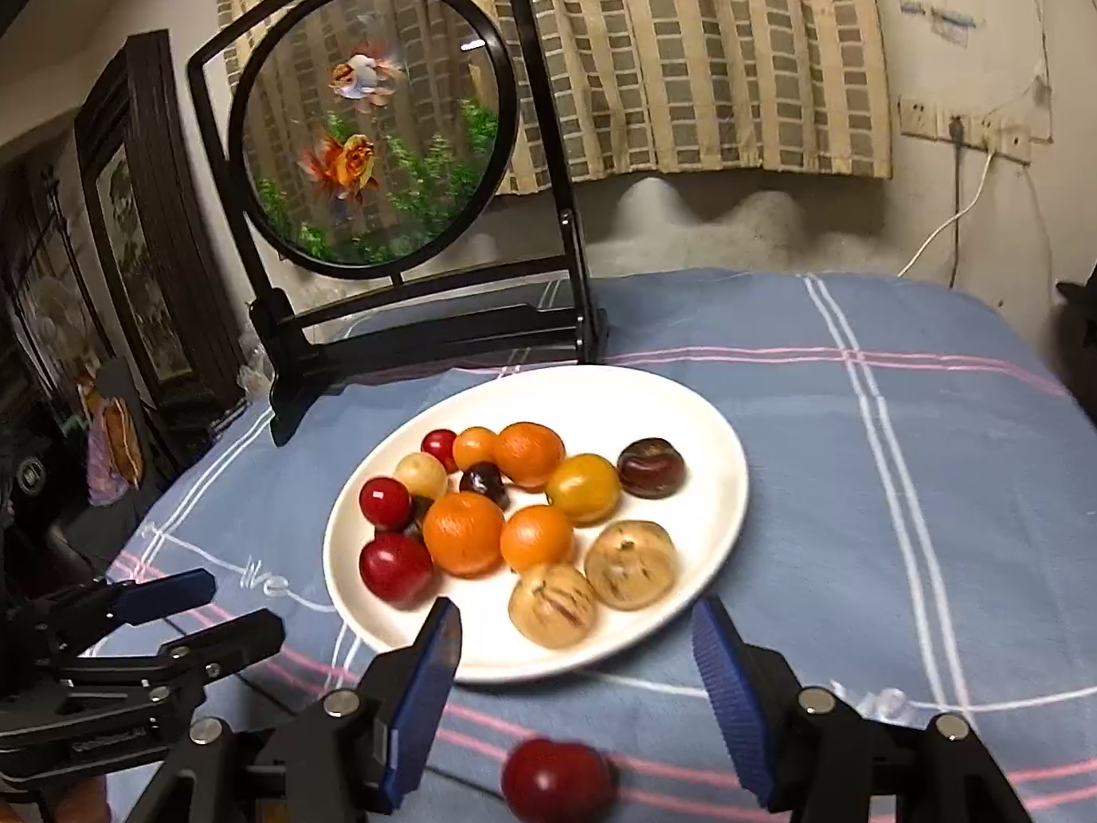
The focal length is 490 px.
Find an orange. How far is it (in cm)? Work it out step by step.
Position in the image: (460, 525)
Edge pixels: (463, 492), (463, 576)
Size in the image = 576 - 492 = 84 px
Real size ≈ 4.5 cm
Depth = focal length · real size / size in the image = 490 · 4.5 / 84 = 26.2 cm
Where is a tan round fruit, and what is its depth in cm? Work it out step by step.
Position in the image: (553, 601)
Edge pixels: (515, 587), (592, 623)
Size in the image = √((592 - 515)² + (623 - 587)²) = 85 px
Real size ≈ 3.9 cm
Depth = focal length · real size / size in the image = 490 · 3.9 / 85 = 22.5 cm
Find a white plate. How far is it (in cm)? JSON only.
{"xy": [601, 409], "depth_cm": 34.8}
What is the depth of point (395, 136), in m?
0.31
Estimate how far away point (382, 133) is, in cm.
31.1
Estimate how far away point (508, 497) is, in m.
0.31
